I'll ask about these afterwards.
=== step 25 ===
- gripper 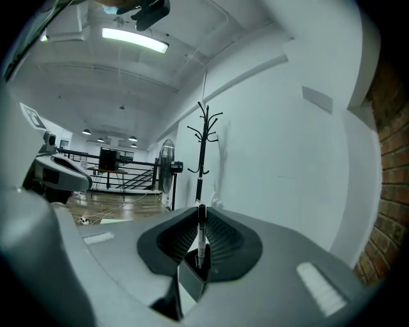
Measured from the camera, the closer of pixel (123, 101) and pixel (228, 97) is pixel (228, 97).
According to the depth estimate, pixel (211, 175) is 1.06 m from the camera.
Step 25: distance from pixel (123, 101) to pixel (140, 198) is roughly 3.81 m
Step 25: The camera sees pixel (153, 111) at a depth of 3.75 m.
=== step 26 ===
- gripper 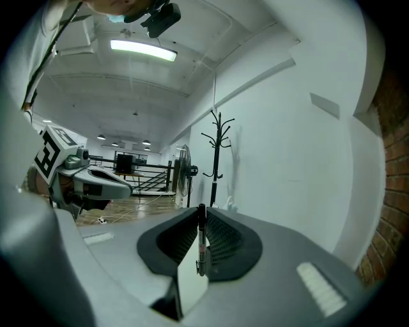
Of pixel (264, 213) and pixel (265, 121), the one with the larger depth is pixel (265, 121).
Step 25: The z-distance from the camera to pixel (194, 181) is 1.30 m.
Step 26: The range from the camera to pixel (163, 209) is 2.06 m.
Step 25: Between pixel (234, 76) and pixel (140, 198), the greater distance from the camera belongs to pixel (140, 198).
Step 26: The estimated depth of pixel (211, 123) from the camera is 1.56 m.
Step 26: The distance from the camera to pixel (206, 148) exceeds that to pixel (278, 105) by 0.92 m.
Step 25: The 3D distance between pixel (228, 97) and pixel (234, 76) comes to 0.28 m.
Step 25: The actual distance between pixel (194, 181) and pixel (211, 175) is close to 0.33 m.
